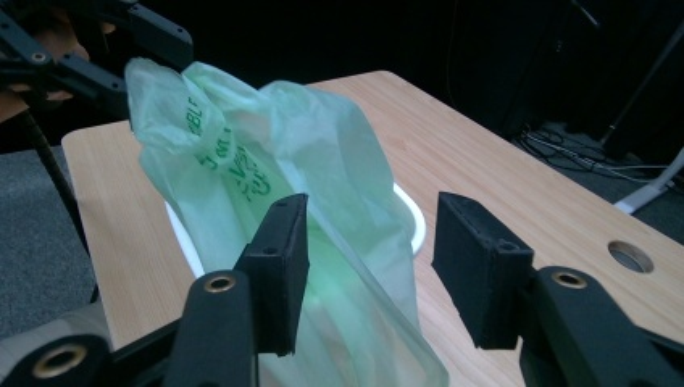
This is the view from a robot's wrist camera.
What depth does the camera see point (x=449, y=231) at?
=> 9.3 centimetres
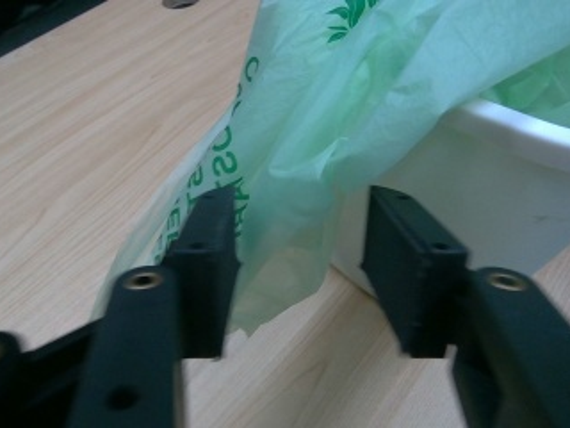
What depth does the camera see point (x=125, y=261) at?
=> 24.7 centimetres
